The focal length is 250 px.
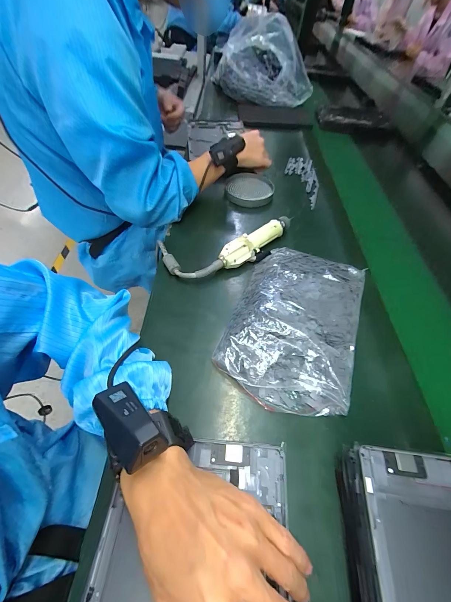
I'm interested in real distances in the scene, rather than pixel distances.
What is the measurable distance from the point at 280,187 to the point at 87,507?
736mm

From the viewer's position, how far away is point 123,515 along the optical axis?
234 mm

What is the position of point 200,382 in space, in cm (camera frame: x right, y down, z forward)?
(-3.2, 10.7, 33.1)

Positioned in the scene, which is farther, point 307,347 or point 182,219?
point 182,219

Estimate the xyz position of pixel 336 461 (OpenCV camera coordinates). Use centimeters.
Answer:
(12.3, 17.7, 27.8)

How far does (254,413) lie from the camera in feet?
1.034

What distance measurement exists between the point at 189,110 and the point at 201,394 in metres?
1.102

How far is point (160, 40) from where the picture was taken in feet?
5.909

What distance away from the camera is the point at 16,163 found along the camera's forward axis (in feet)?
2.347

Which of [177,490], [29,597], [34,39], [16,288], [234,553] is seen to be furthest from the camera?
[34,39]

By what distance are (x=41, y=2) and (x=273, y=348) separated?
53.7cm

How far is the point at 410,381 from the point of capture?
0.344 meters

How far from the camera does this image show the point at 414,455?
244 millimetres

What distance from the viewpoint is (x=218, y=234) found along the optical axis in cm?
63.8

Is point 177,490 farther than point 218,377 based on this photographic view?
No

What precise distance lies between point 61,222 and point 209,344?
578mm

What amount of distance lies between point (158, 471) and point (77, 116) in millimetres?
474

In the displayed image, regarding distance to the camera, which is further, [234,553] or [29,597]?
[29,597]

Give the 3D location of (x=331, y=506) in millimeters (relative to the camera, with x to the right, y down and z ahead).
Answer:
(108, 208, 255)

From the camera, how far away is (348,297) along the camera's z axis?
0.402 meters

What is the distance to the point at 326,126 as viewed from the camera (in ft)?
2.863

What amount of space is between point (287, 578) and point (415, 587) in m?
0.103

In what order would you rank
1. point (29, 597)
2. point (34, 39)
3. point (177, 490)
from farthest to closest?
1. point (34, 39)
2. point (29, 597)
3. point (177, 490)
